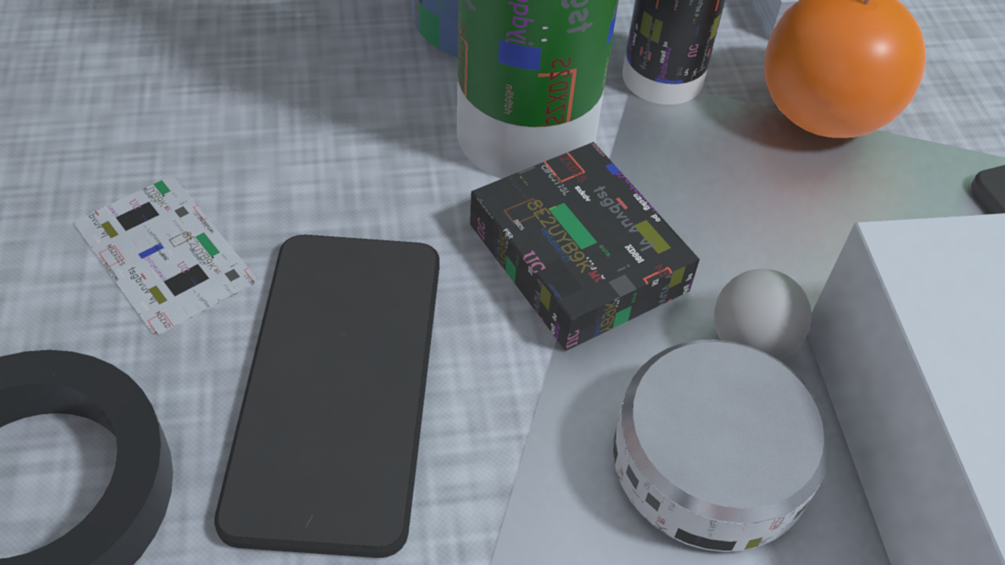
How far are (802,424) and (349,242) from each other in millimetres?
226

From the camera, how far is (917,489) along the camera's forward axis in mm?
393

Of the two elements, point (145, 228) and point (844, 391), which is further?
point (145, 228)

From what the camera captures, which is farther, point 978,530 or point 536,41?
point 536,41

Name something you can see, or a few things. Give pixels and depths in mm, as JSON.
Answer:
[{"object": "can", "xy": [720, 445], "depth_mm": 409}, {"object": "box", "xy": [582, 244], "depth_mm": 482}]

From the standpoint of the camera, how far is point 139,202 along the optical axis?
51.9cm

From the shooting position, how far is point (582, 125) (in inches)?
20.59

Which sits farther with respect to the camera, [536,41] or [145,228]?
[145,228]

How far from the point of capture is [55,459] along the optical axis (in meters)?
0.431

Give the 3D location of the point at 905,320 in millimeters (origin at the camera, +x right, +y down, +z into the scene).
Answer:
(156, 15, 399)

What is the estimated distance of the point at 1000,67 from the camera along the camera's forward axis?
24.34 inches

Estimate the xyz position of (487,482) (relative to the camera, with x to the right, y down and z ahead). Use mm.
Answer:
(-6, 84, 434)

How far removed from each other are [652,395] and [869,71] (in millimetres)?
216

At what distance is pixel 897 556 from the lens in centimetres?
41.2

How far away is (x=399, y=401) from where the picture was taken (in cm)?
44.6

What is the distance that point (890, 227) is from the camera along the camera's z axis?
16.88 inches

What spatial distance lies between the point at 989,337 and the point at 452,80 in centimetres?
31.9

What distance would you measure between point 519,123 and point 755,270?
136 millimetres
